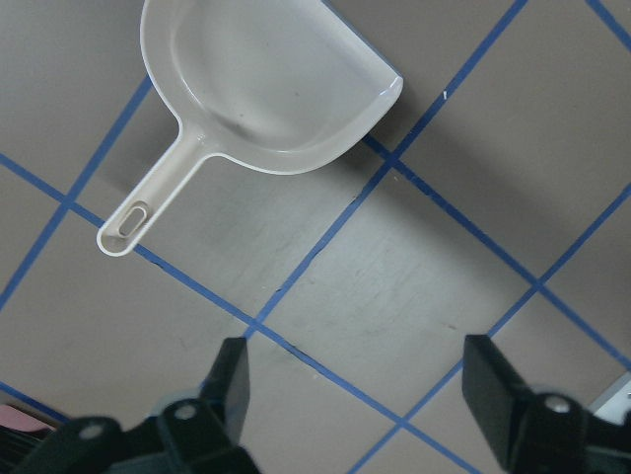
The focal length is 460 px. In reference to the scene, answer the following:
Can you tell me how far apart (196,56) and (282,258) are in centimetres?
22.0

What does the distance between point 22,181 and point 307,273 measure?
0.304 meters

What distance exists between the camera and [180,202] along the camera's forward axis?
480 mm

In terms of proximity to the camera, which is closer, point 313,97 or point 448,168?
point 313,97

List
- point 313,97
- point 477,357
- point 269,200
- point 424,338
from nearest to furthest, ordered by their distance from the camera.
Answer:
point 477,357
point 313,97
point 269,200
point 424,338

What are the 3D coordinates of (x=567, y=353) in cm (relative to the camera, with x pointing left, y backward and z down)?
(-30.7, -57.9, 14.7)

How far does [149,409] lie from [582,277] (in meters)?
0.540

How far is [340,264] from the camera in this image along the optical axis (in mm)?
515

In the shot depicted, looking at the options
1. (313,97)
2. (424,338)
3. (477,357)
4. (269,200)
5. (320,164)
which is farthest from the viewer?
(424,338)

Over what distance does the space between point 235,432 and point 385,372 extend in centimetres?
47.5

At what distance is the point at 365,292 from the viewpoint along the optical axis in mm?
529

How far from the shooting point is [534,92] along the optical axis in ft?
1.560

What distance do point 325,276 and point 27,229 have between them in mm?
316

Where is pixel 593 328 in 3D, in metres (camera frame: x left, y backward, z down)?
(-0.334, -0.571, 0.115)

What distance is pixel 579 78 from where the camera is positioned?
1.557 ft

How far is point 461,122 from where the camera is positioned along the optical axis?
1.571 feet

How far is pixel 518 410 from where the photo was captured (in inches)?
4.18

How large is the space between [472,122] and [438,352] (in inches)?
10.70

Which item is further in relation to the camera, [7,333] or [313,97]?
[7,333]

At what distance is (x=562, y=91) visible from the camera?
47.7 centimetres

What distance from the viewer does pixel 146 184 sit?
39.0 cm

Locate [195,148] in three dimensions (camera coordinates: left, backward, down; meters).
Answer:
(0.111, -0.401, -0.076)

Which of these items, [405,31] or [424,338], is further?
[424,338]
